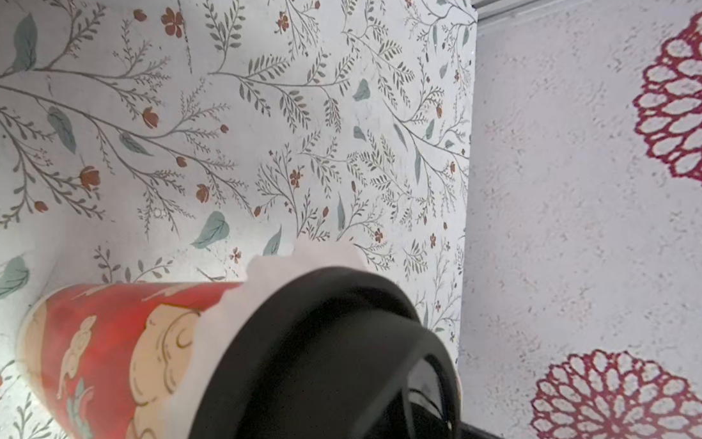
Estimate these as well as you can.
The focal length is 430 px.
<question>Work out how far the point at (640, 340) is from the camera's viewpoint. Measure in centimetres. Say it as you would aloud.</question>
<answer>fifty-nine centimetres</answer>
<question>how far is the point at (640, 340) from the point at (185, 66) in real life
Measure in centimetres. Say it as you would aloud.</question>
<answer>fifty-nine centimetres</answer>
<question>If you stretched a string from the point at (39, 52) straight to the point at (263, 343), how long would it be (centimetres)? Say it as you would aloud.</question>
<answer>twenty centimetres</answer>
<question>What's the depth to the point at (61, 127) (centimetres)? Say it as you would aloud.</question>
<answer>twenty centimetres</answer>
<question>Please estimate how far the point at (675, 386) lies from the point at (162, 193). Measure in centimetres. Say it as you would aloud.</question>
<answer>sixty centimetres</answer>
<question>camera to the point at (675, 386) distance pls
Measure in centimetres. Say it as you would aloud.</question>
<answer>fifty-seven centimetres</answer>
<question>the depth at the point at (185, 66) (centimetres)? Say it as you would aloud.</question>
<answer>twenty-six centimetres</answer>
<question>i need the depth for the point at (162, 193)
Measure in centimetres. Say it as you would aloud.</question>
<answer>twenty-four centimetres</answer>
